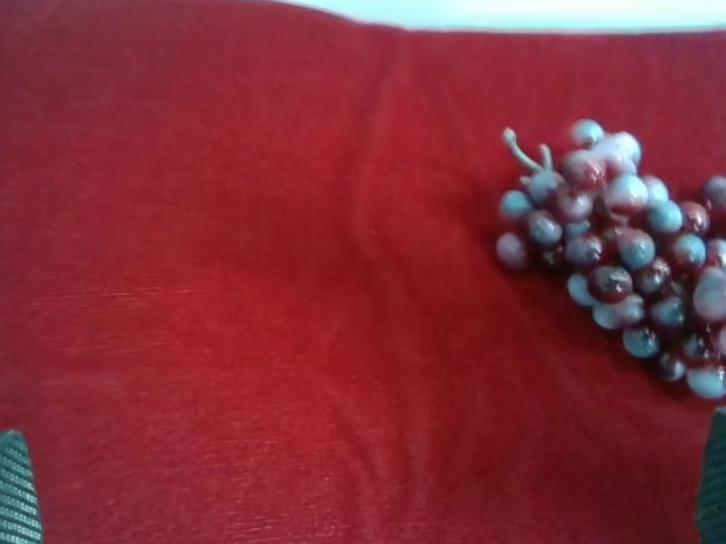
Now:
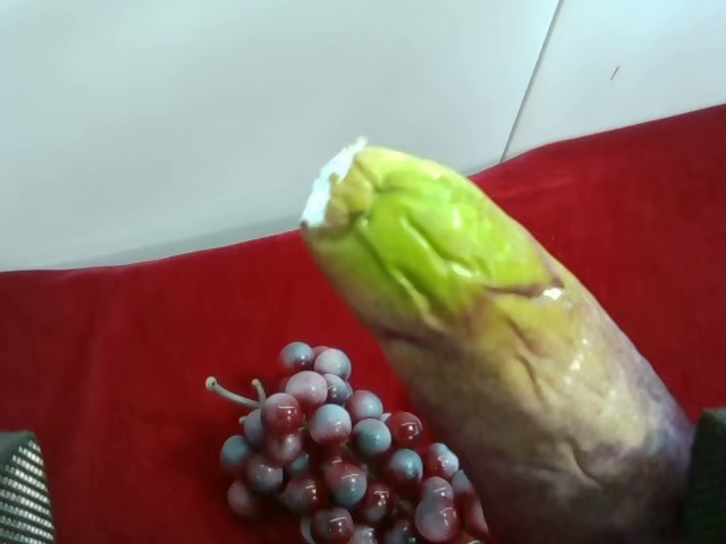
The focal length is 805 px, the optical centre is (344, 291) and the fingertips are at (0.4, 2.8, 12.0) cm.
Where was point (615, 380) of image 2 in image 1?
out of view
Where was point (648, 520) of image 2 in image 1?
out of view
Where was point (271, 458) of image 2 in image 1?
[558, 214]
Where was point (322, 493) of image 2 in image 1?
[606, 253]
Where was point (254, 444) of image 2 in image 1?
[537, 201]
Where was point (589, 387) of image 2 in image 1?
out of view
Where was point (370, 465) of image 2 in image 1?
[656, 240]
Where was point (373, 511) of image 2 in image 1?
[648, 282]
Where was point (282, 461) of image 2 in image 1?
[570, 218]
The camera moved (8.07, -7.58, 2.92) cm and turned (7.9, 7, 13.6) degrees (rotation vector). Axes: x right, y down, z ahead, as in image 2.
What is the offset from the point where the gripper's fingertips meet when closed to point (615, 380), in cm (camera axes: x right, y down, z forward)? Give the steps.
Match in image 1: out of view, so can't triangulate
Depth by eye ≈ 12.1 cm
Right of the camera = (x − centre x) × depth / focal length = (615 − 344) × 12.1 / 805 = 4.1 cm
Down from the camera = (y − centre y) × depth / focal length = (380 − 291) × 12.1 / 805 = 1.3 cm
Offset = (right, down, depth) − fingertips = (4.1, 1.3, 12.1) − (0.4, 2.8, 12.0) = (3.7, -1.5, 0.1) cm
Between the fingers? maybe
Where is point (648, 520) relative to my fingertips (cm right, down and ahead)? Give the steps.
Match in image 1: out of view, so can't triangulate
Depth by eye ≈ 11.8 cm
Right of the camera = (x − centre x) × depth / focal length = (648 − 344) × 11.8 / 805 = 4.5 cm
Down from the camera = (y − centre y) × depth / focal length = (520 − 291) × 11.8 / 805 = 3.4 cm
Offset = (right, down, depth) − fingertips = (4.5, 3.4, 11.8) − (0.4, 2.8, 12.0) = (4.1, 0.6, -0.2) cm
Between the fingers? maybe
